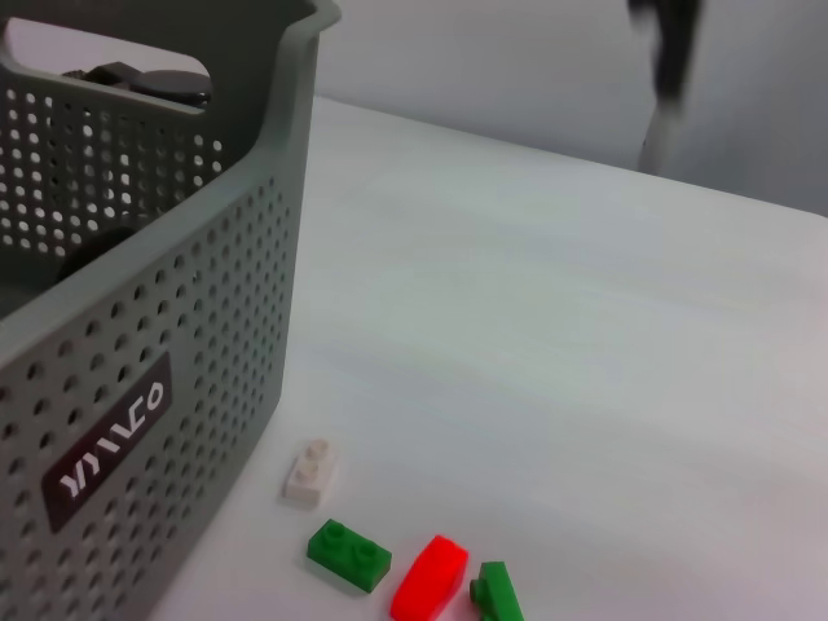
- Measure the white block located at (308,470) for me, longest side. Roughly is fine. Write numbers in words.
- three centimetres
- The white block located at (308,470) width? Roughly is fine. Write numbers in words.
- two centimetres
